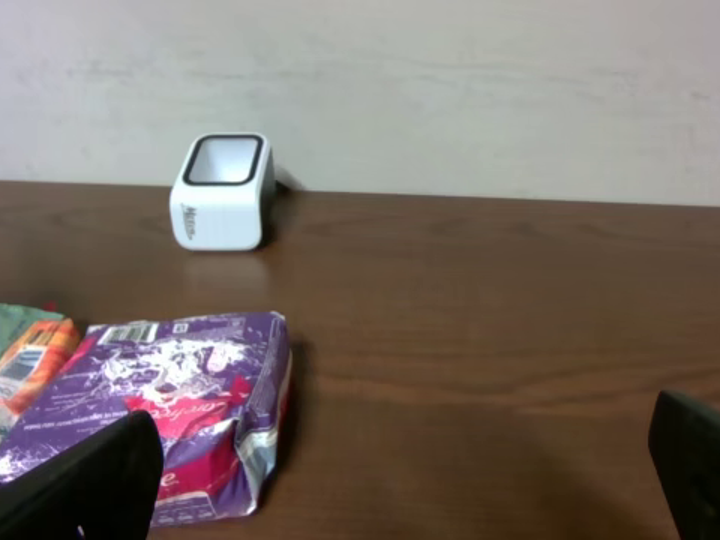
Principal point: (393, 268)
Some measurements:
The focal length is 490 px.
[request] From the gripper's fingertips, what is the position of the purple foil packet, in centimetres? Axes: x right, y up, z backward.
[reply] [-10.2, -1.8, -15.6]
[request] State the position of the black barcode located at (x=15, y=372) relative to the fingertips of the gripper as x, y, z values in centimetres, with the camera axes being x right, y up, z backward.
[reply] [-20.8, -2.3, -17.1]
